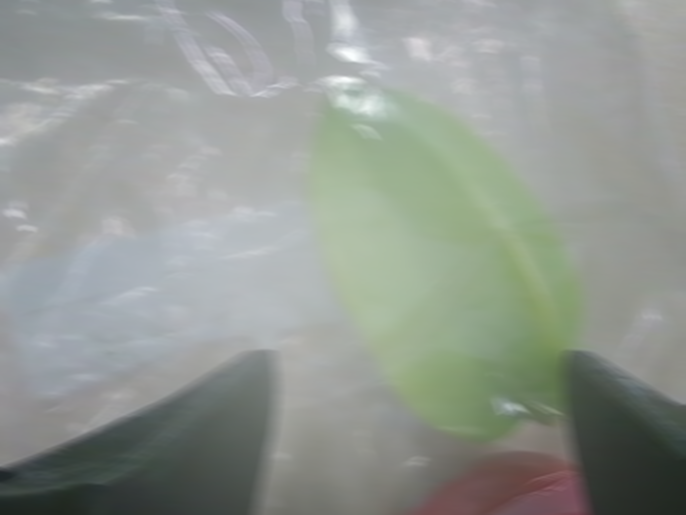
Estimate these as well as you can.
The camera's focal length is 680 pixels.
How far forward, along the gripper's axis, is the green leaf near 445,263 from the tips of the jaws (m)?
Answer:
0.019 m
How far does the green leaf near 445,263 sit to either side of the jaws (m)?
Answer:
0.006 m right
